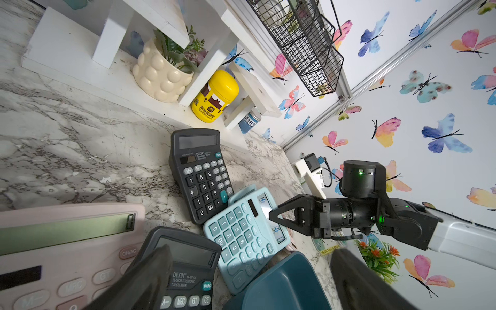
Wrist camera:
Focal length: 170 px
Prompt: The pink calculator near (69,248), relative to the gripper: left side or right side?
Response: Left for the pink calculator near (69,248).

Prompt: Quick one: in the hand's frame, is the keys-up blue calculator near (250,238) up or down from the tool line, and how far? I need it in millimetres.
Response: Move 166 millimetres down.

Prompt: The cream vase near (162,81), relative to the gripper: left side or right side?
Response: Left for the cream vase near (162,81).

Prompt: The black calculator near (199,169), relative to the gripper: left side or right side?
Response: Left for the black calculator near (199,169).

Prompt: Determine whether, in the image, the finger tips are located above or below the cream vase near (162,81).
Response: The finger tips appear below the cream vase near (162,81) in the image.

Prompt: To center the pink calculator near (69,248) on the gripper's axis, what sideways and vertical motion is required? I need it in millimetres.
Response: To center the pink calculator near (69,248) on the tool axis, the gripper moves 160 millimetres left and 48 millimetres down.

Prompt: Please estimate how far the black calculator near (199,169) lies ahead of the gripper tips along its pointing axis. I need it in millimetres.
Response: 199 millimetres more.

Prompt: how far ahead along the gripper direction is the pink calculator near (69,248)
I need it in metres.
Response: About 0.042 metres along the axis.

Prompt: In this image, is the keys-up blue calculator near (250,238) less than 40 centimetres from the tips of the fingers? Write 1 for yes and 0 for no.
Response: 1

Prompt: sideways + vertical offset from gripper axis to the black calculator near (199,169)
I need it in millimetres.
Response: The gripper should go 89 millimetres left and 65 millimetres down.

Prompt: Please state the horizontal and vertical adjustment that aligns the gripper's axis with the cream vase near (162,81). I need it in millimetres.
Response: To center the cream vase near (162,81) on the tool axis, the gripper moves 171 millimetres left and 60 millimetres up.

